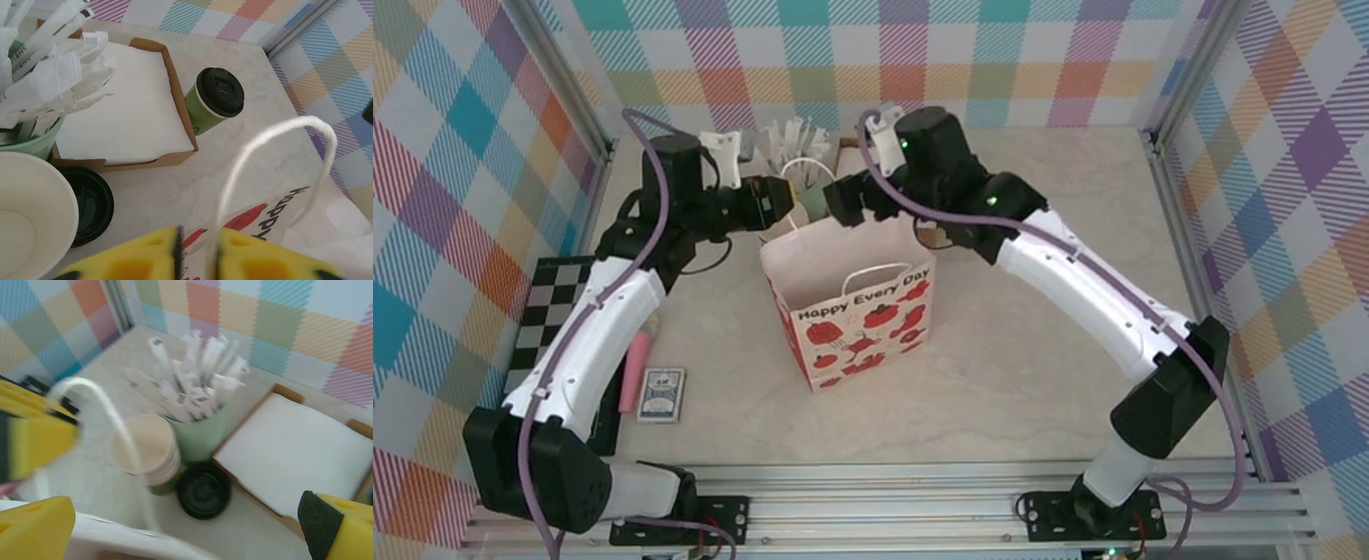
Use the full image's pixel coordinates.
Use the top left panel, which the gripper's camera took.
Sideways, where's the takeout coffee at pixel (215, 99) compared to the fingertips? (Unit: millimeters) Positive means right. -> 31
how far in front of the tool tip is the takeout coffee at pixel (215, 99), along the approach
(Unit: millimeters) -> 327
